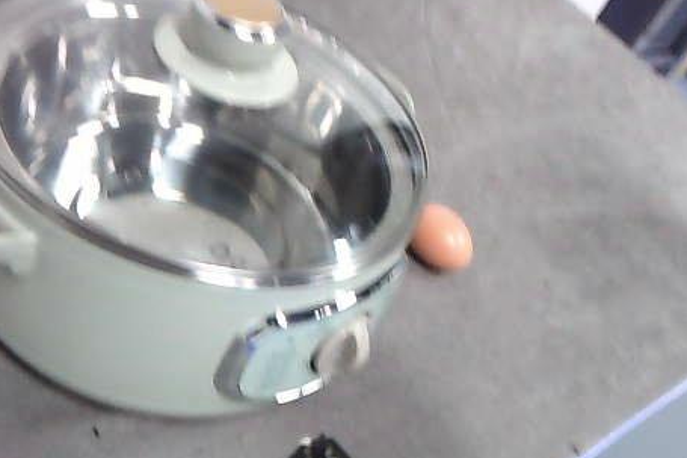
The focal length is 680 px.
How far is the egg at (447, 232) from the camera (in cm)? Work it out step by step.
Physical size ≈ 4.7 cm
Endpoints: (434, 266), (455, 214)
Size in pixels = √((455 - 434)² + (266 - 214)²) = 56 px
Depth = focal length · physical size / size in pixels = 680 · 4.7 / 56 = 57.1 cm
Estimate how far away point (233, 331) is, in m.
0.308
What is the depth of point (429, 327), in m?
0.508
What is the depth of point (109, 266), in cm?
28.2
